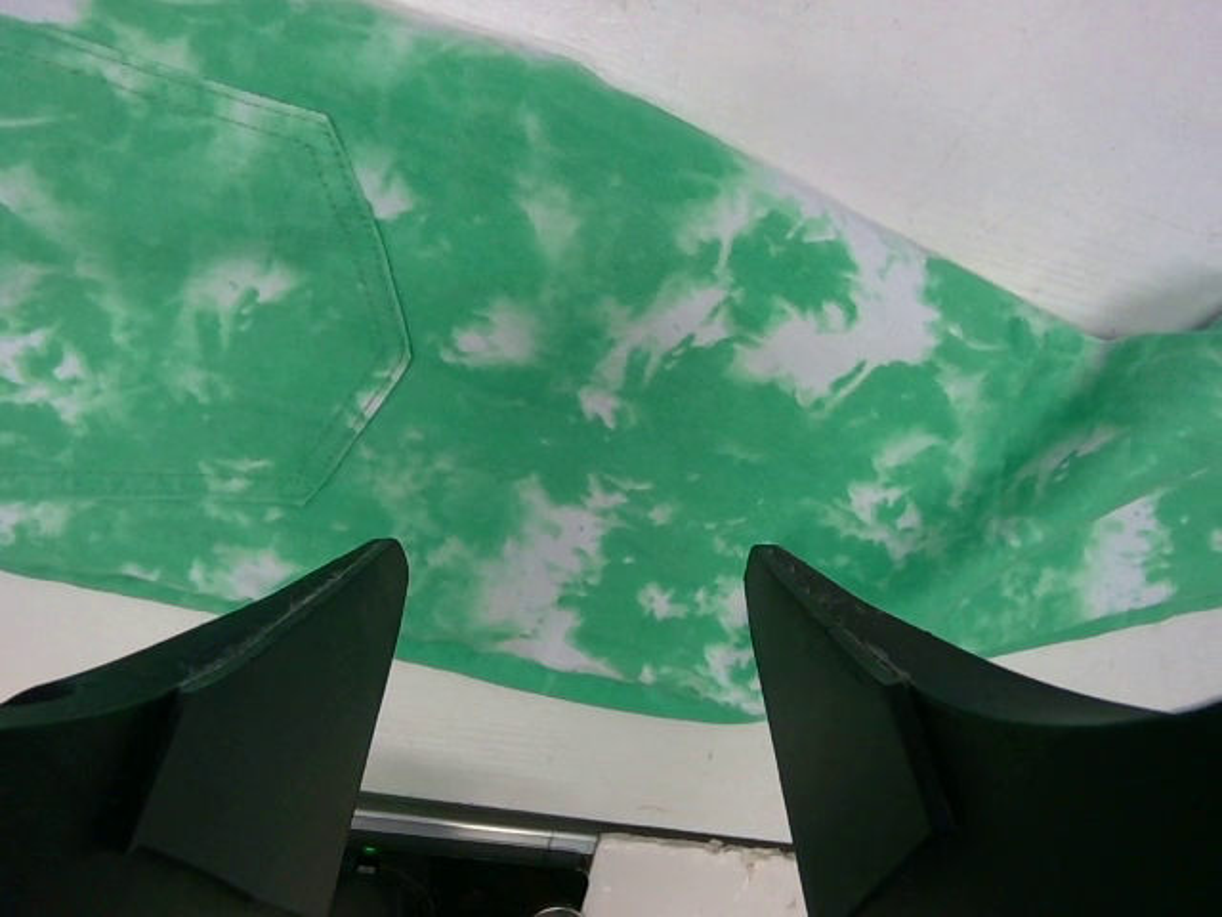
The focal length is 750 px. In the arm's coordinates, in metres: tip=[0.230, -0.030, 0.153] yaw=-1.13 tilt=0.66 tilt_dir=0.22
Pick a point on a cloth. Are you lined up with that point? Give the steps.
Cloth: at (631, 383)
Going straight down, the gripper lands at: (530, 427)
Error right in the picture ~ 0.039 m
Error up in the picture ~ 0.016 m
Picture right, in the arm's axes = (cos(yaw), sin(yaw)) = (cos(-1.13), sin(-1.13)) = (0.427, -0.904)
Picture up, in the arm's axes = (-sin(yaw), cos(yaw)) = (0.904, 0.427)
Move = error right * picture right + error up * picture up = 0.039 * (0.427, -0.904) + 0.016 * (0.904, 0.427) = (0.031, -0.028) m
Goal = tip + move = (0.230, -0.030) + (0.031, -0.028) = (0.261, -0.058) m
Length of the move = sqrt(0.031**2 + (-0.028)**2) = 0.042 m
Lined up (within 0.02 m)? 0.042 >= 0.02, so no
